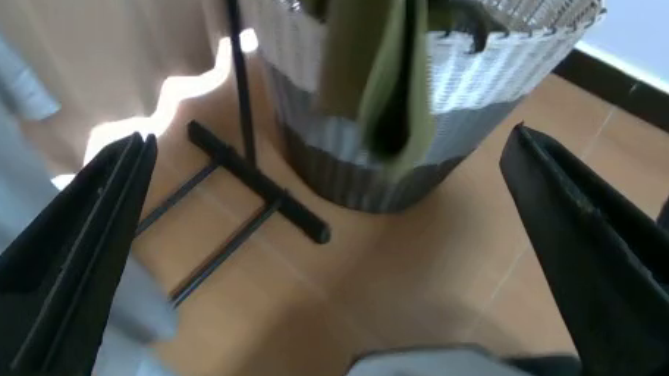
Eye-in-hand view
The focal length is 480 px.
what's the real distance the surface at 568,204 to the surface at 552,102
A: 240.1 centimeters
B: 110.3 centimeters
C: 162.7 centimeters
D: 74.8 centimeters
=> B
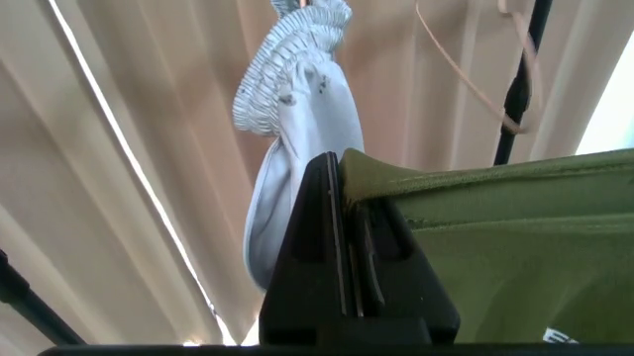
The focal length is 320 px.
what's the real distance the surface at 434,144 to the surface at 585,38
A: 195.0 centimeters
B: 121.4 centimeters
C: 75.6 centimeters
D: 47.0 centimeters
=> D
